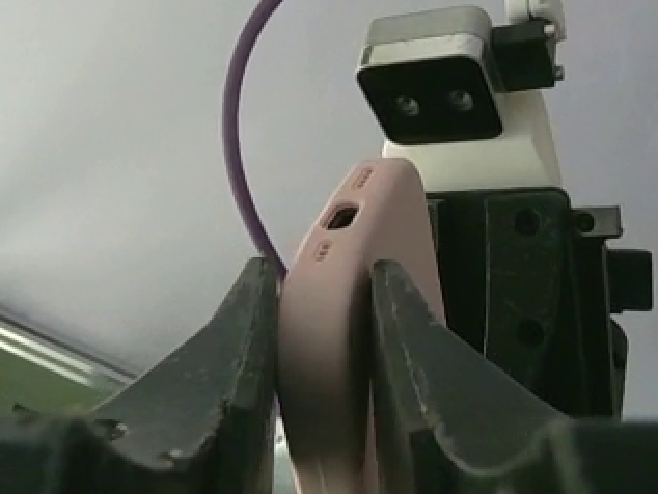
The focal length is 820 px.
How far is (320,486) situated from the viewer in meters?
0.129

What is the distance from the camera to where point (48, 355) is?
98.0 centimetres

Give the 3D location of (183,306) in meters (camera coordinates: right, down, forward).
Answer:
(-0.165, 0.065, 0.939)

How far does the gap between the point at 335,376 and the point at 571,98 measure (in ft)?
2.129

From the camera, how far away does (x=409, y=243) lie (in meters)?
0.167

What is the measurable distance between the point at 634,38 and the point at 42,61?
23.20 inches

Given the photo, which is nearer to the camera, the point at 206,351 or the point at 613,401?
the point at 206,351

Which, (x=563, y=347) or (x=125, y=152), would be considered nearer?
(x=563, y=347)

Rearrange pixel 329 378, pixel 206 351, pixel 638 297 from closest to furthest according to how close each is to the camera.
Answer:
pixel 206 351 → pixel 329 378 → pixel 638 297

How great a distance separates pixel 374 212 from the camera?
5.84 inches

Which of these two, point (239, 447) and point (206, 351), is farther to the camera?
point (206, 351)

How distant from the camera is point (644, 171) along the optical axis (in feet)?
2.388

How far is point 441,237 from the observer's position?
25.8 cm

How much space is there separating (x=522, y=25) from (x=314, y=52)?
1.760 feet

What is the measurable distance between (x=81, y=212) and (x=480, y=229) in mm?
740

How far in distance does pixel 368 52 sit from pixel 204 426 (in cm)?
19.5

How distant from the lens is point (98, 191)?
900mm

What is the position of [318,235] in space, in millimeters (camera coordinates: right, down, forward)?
(-2, -2, 143)

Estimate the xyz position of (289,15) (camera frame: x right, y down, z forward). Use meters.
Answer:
(-0.037, -0.219, 0.751)

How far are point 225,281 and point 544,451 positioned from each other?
0.882 meters

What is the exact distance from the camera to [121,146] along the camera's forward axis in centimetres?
86.6

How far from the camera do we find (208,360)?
9.5 cm

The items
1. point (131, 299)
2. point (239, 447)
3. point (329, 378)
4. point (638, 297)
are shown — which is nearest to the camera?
point (239, 447)
